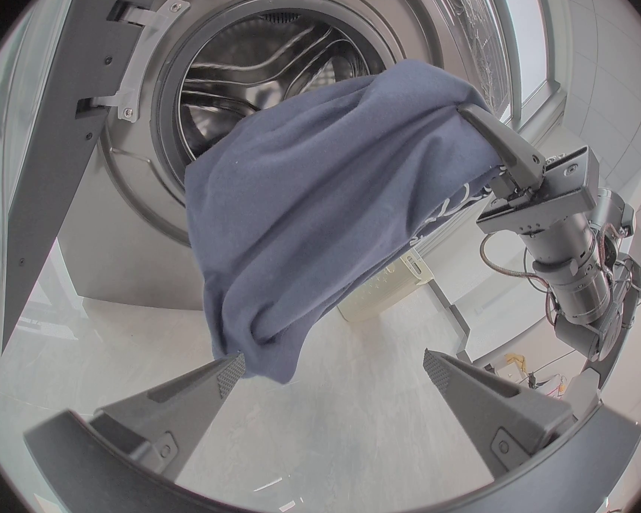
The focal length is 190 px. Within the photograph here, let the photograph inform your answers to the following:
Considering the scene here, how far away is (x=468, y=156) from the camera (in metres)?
0.090

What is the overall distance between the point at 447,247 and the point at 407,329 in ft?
5.172

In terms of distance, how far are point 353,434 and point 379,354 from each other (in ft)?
1.245

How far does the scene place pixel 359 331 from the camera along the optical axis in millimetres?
800

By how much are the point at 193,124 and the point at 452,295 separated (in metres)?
2.658

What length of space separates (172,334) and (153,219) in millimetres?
289

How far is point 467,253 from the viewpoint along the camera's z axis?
1949mm

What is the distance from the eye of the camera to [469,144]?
0.089 m

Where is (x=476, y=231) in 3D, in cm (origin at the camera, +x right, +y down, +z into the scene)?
(184.2, -29.7, 188.0)

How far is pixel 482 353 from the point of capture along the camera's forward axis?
4.059 ft

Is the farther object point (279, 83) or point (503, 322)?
point (503, 322)

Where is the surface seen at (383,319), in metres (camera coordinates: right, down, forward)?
(0.340, 0.344, 0.990)

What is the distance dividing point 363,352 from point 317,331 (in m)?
0.231

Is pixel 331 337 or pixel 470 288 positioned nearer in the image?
pixel 331 337

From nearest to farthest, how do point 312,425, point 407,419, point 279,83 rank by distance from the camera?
1. point 279,83
2. point 312,425
3. point 407,419

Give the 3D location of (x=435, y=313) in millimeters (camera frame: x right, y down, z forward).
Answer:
(1155, 572, 1716)

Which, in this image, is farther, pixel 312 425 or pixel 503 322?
pixel 503 322

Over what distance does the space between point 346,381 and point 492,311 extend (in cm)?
238.2

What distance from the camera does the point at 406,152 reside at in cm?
10.0

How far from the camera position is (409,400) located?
0.679m

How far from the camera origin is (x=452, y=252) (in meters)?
2.083

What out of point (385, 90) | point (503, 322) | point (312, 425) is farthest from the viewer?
point (503, 322)

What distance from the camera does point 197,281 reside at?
0.349m
